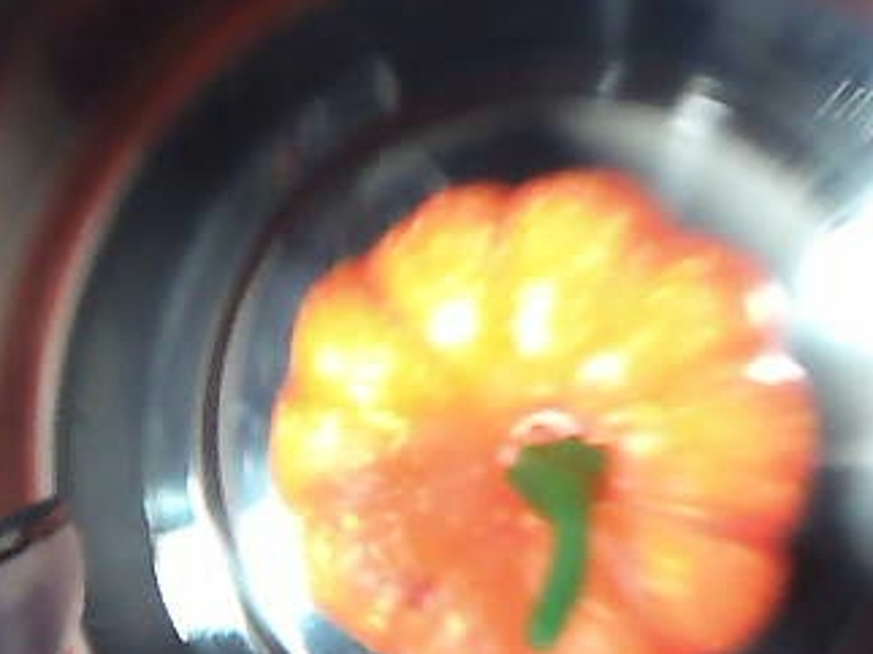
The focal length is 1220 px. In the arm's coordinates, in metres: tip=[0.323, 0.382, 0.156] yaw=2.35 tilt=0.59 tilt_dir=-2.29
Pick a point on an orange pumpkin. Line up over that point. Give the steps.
Orange pumpkin: at (546, 435)
Spot straight below the gripper: (518, 538)
Gap right in the image: about 0.004 m
Gap up in the image: about 0.013 m
Image right, in the arm's axes = (cos(yaw), sin(yaw)) = (cos(2.35), sin(2.35)) = (-0.703, 0.711)
Image up, in the arm's axes = (-sin(yaw), cos(yaw)) = (-0.711, -0.703)
Move = gap right * image right + gap up * image up = 0.004 * (-0.703, 0.711) + 0.013 * (-0.711, -0.703) = (-0.012, -0.006) m
Goal = tip + move = (0.323, 0.382) + (-0.012, -0.006) = (0.311, 0.376) m
Length of the move = sqrt((-0.012)^2 + (-0.006)^2) = 0.013 m
Lined up before the move (within 0.02 m)? 0.013 < 0.02, so yes
